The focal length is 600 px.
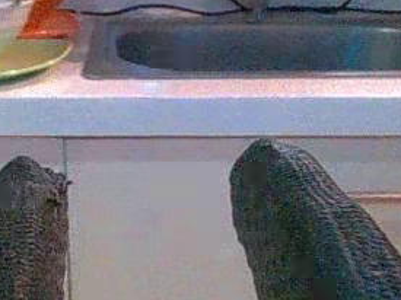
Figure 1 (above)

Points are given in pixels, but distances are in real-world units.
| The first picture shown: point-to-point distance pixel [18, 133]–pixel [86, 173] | 2.7 inches. |
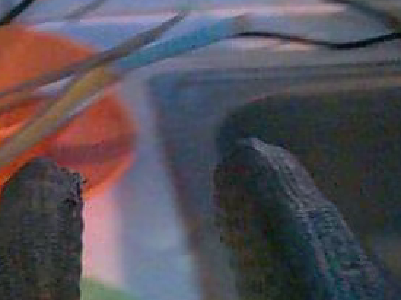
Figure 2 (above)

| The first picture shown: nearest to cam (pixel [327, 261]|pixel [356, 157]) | Pixel [327, 261]. |
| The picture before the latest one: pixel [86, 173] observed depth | 19.8 inches. |
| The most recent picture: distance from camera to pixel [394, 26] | 21.1 inches. |
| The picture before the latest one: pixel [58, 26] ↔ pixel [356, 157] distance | 16.4 inches. |
